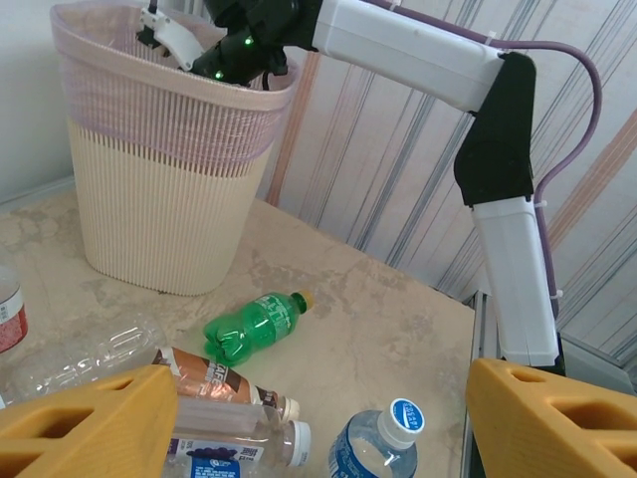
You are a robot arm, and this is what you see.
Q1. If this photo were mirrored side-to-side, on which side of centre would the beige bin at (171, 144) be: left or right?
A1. Right.

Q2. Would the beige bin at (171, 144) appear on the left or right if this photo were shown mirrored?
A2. Right.

